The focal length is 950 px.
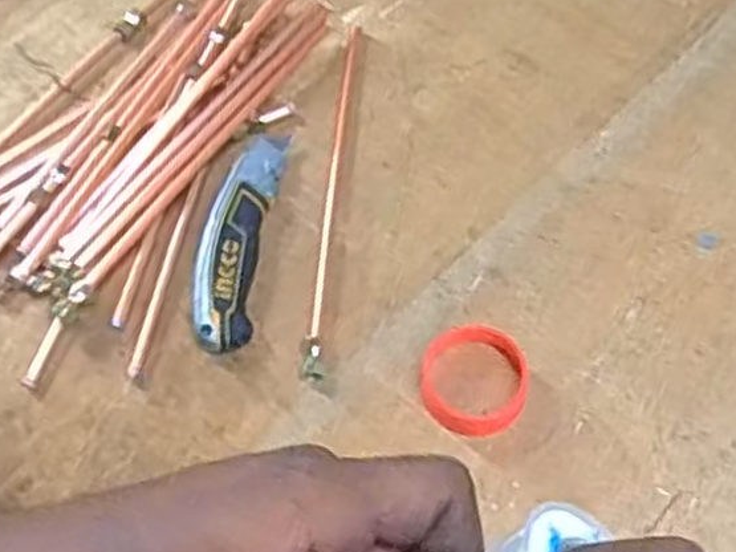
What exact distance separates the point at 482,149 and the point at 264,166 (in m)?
0.159

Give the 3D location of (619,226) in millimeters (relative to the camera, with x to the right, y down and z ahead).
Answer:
(177, -35, 658)

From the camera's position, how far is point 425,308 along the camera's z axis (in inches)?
25.09

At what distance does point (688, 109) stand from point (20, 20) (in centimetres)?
53.1

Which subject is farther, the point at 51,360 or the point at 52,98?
the point at 52,98

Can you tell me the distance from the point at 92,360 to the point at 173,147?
162 mm

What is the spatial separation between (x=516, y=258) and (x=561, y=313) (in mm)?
52

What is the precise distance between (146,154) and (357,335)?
202 millimetres

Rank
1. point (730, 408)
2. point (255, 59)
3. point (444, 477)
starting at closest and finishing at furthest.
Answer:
point (444, 477) < point (730, 408) < point (255, 59)

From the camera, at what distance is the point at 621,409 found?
1.942ft

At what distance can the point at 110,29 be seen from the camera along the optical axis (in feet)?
2.546

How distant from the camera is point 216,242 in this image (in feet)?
2.120

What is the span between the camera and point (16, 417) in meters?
0.621

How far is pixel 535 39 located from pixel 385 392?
320 mm

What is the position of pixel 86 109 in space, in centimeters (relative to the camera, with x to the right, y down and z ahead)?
(-20.5, -12.2, 72.2)

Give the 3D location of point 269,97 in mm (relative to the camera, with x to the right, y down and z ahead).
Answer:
(-72, -133, 722)

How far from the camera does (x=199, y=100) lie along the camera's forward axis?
0.708 metres

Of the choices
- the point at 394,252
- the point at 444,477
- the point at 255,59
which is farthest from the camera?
the point at 255,59

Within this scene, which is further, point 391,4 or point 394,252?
point 391,4

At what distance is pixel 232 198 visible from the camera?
0.665m

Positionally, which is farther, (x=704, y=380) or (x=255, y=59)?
(x=255, y=59)

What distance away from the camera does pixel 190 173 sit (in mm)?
689

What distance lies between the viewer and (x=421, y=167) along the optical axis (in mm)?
696
